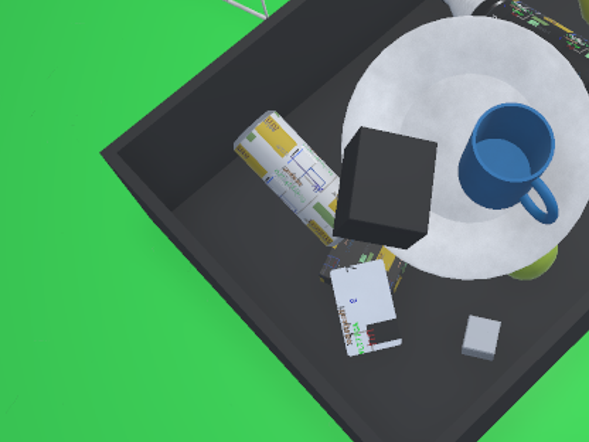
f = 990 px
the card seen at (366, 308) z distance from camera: 0.969 metres
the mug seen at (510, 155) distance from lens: 0.902 metres
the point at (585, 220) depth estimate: 0.995 metres
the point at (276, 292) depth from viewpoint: 1.014 metres
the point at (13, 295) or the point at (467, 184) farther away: the point at (13, 295)
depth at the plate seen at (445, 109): 0.933 metres
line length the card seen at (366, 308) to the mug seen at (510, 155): 0.207 metres
